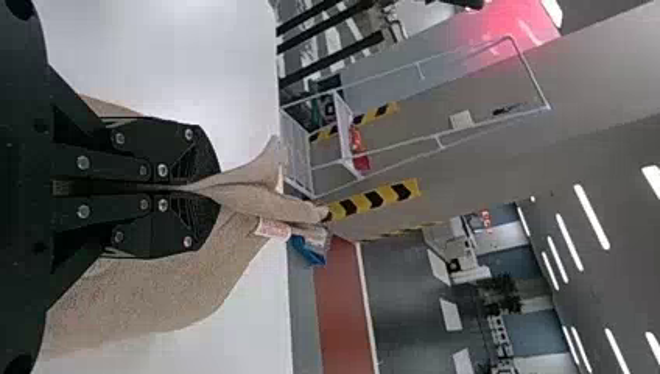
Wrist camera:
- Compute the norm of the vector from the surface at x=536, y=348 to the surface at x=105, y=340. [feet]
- 46.1 ft
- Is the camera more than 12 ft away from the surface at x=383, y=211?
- Nope
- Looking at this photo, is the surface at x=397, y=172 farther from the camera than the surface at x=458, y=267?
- Nope
